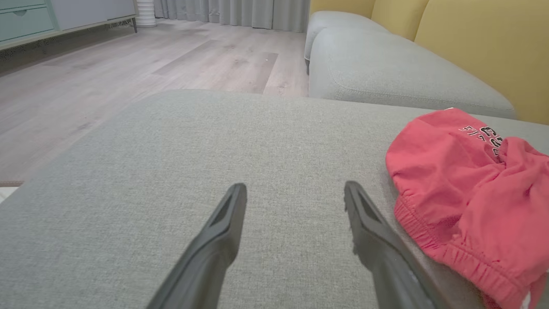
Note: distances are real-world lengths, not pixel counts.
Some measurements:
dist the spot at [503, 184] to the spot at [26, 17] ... 2.45 metres
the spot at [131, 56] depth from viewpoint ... 2.07 metres
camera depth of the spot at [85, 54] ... 2.04 metres
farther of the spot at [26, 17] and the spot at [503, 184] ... The spot at [26, 17]
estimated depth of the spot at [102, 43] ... 2.36 metres
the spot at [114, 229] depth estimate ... 0.22 metres
